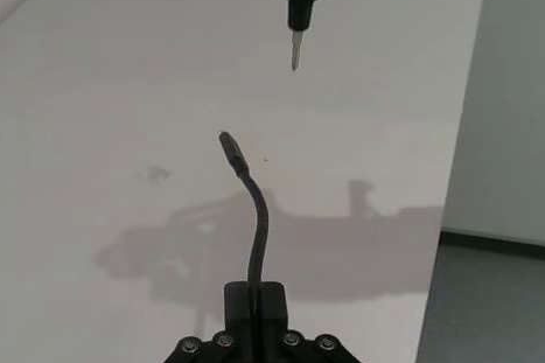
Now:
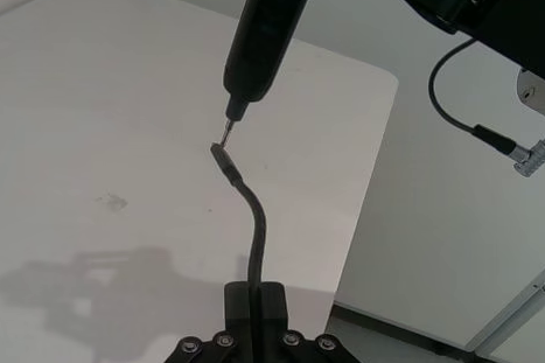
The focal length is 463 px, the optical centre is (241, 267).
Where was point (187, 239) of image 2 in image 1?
[241, 201]
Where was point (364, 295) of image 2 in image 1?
[488, 217]
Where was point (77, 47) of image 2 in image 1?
[101, 11]
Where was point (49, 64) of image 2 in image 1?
[74, 39]
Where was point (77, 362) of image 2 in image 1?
out of view
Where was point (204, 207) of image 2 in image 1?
[258, 156]
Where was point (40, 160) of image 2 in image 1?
[73, 145]
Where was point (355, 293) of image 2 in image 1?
[476, 216]
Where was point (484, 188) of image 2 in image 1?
out of view
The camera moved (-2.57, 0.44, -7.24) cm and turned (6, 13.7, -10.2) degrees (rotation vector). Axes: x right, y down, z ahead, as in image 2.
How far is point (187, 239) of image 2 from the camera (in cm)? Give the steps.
In image 1: (241, 201)
Lens distortion: small
Without the rotation = (241, 201) rotated by (-6, -13.7, 10.2) degrees = (137, 240)
Disparity in x = 137 - 187 = -50 px
Pixels from centre = 137 - 241 = -104 px
Depth = (focal length · move right - pixels from centre · move ahead) / disparity = (463 · (-2.57) - (-104) · (-7.24)) / (-50) = (-1189.91 - 752.96) / (-50) = -1942.87 / (-50) = 38.9 cm
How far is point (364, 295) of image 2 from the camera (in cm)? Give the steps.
In image 1: (488, 217)
Lens distortion: small
Without the rotation = (488, 217) rotated by (-6, -13.7, 10.2) degrees = (360, 299)
Disparity in x = 360 - 364 = -4 px, too small to triangulate
Depth by eye ≈ 126.8 cm
